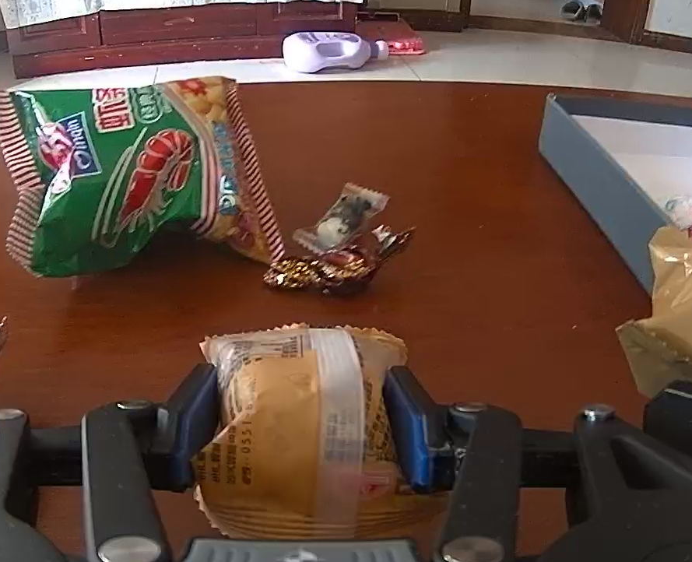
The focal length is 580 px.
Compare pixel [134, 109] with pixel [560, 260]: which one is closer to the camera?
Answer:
pixel [134, 109]
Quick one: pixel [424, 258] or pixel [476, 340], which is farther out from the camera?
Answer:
pixel [424, 258]
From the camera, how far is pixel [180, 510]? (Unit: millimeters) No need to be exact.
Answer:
about 180 mm
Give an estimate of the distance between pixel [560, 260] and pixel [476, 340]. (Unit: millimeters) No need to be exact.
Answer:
about 82 mm
